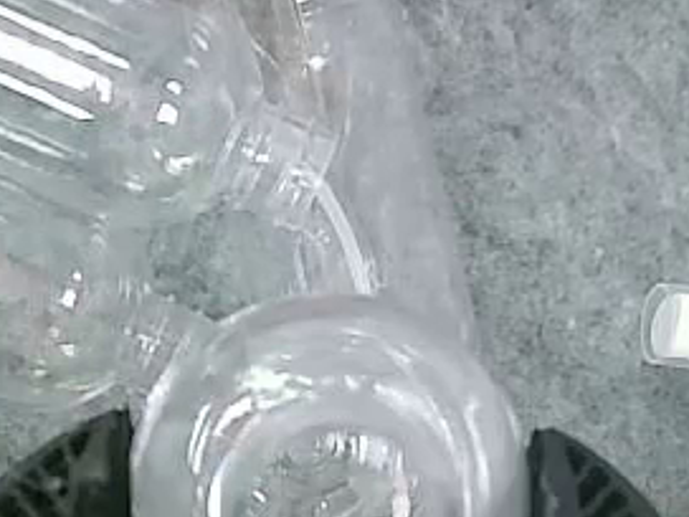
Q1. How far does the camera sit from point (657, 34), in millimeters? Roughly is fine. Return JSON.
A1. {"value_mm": 276}

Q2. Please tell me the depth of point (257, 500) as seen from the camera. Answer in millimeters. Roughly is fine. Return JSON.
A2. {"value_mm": 131}

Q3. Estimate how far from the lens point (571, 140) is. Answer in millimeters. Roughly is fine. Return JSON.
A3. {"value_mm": 264}

